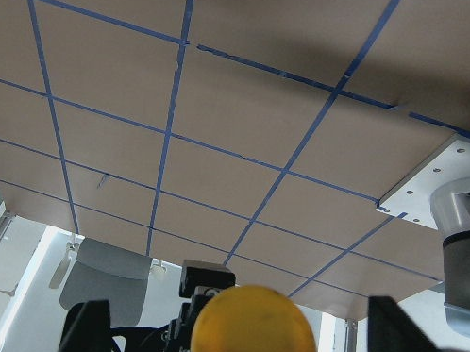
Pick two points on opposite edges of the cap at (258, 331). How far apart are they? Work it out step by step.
Real size ≈ 4.3 cm
Edge pixels: (193, 331), (311, 331)
Size in the image = 311 - 193 = 118 px
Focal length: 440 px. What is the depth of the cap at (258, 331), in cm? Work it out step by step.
Distance = focal length * real size / size in the image = 440 * 4.3 / 118 = 16.0 cm
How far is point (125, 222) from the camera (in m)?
1.266
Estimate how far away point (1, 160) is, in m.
1.143
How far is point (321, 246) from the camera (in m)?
1.077
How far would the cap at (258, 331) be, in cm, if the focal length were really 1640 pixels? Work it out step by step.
Distance = focal length * real size / size in the image = 1640 * 4.3 / 118 = 59.8 cm
